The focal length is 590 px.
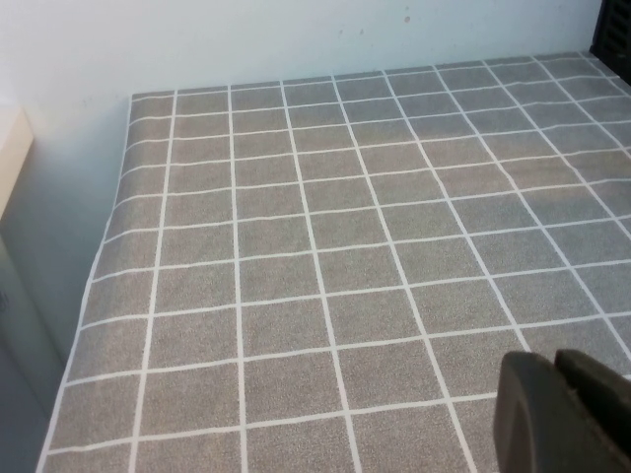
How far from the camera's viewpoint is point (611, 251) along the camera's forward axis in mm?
352

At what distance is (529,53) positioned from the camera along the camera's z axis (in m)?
0.567

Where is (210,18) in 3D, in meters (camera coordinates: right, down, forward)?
(-0.086, -0.192, 0.507)

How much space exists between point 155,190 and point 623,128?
34.9 centimetres

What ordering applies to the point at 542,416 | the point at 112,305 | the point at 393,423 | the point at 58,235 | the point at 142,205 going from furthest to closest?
the point at 58,235 > the point at 142,205 > the point at 112,305 > the point at 393,423 > the point at 542,416

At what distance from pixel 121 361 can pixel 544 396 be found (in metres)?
0.257

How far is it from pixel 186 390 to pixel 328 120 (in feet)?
0.890

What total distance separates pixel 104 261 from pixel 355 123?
0.743 feet

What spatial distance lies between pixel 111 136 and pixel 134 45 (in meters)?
0.090

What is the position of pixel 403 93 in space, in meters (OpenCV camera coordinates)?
(0.079, -0.131, 0.515)

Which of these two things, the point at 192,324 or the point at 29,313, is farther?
the point at 29,313

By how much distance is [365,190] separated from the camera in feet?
1.351

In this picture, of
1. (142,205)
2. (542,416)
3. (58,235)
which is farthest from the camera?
(58,235)

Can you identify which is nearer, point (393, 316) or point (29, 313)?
point (393, 316)

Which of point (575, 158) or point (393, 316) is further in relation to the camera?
point (575, 158)

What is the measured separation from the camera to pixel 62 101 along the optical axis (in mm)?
533

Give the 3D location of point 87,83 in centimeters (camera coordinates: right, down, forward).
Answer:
(-19.7, -14.1, 52.6)

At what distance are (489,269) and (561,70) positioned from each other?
0.276m

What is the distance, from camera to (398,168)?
16.93 inches

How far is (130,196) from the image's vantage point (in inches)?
16.53

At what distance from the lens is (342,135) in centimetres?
46.9

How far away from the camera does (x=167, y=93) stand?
21.23 inches

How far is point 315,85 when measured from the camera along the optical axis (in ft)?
1.762
